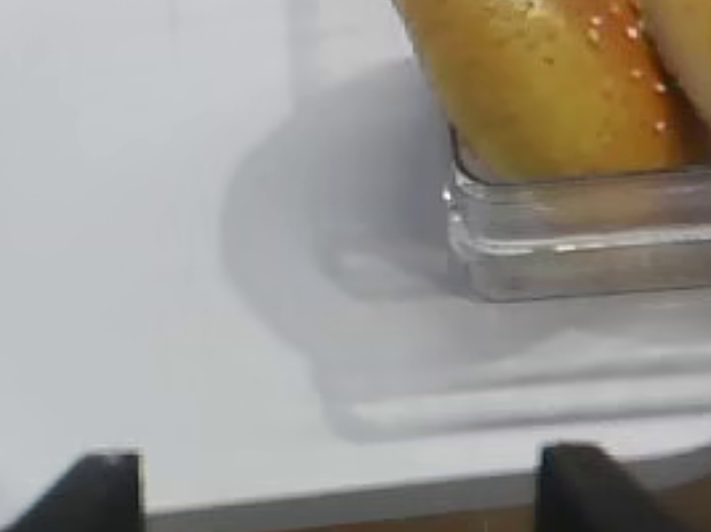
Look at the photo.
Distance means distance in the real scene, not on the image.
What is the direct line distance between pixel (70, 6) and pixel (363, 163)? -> 10.5 cm
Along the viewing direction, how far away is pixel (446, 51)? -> 27.0 cm
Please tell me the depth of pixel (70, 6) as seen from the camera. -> 38.1 cm
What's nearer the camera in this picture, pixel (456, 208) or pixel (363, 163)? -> Pixel (456, 208)
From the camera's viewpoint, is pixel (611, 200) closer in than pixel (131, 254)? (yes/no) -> Yes
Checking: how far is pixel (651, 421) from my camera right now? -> 29.5 cm
